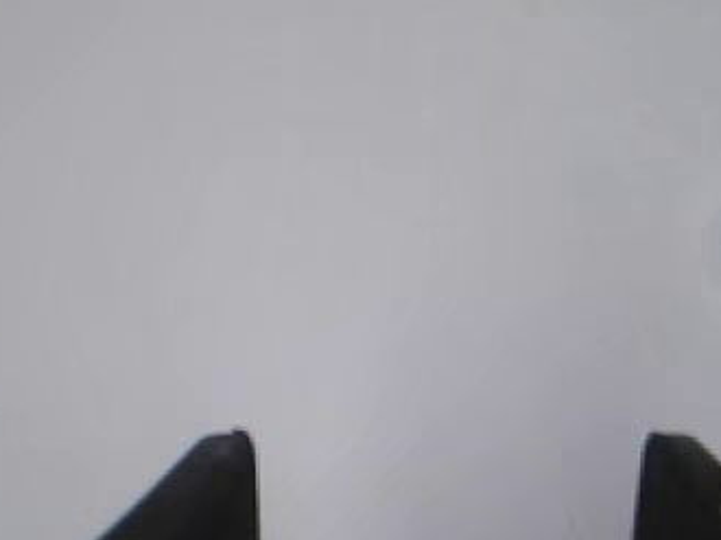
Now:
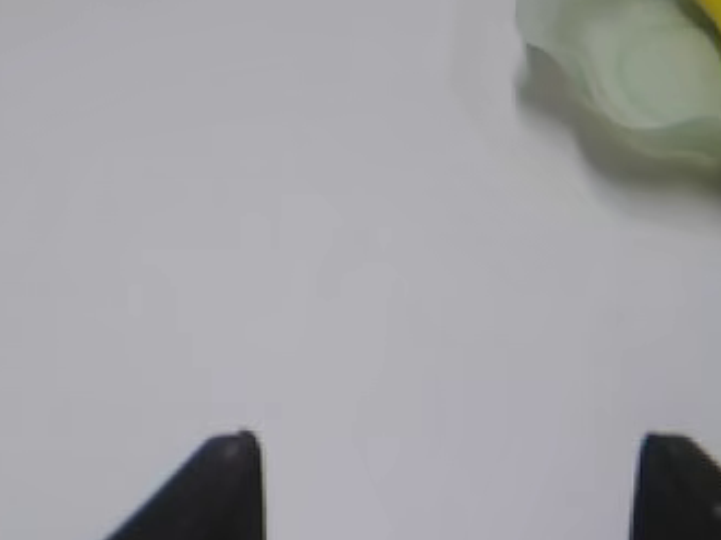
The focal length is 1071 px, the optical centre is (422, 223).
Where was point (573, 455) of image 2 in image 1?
[491, 276]
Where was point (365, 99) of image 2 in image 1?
out of view
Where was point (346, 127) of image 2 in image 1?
out of view
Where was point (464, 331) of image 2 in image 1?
[343, 151]
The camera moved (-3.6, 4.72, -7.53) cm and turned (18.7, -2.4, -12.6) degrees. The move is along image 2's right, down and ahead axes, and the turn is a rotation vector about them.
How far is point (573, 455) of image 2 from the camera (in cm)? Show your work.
In image 1: (491, 276)
Lens distortion: small
Corrected for the turn = (491, 276) rotated by (-18.7, 2.4, 12.6) degrees = (488, 664)
Parallax in y = 664 - 455 = 209 px
Pixels from centre = 664 - 223 = 441 px
Depth = (focal length * move down - pixels from centre * move ahead) / parallax = (1071 * 4.72 - 441 * (-7.53)) / 209 = (5055.12 - (-3320.73)) / 209 = 8375.85 / 209 = 40.1 cm
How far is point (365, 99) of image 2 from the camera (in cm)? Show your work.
In image 1: out of view, so can't triangulate
Depth ≈ 53.5 cm
